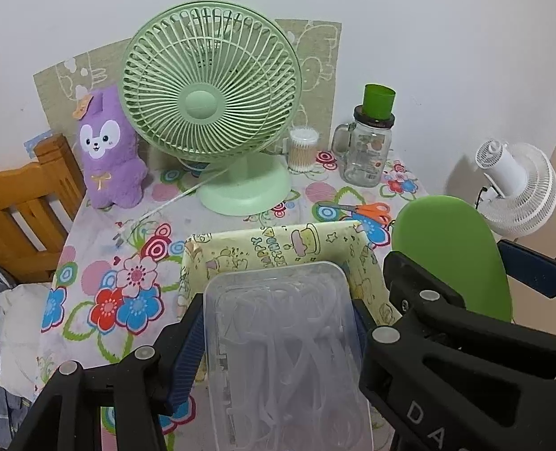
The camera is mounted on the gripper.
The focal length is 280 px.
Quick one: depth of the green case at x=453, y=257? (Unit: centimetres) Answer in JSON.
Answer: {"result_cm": 12.1}
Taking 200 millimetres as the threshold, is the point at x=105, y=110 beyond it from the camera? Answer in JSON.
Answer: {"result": true}
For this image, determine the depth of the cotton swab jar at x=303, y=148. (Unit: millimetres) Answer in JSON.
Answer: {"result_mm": 492}
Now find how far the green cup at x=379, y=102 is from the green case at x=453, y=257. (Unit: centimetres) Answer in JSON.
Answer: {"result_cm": 34.5}
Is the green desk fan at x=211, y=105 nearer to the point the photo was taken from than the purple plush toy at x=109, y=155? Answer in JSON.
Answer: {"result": true}
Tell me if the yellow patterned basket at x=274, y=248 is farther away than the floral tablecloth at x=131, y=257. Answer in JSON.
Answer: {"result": false}
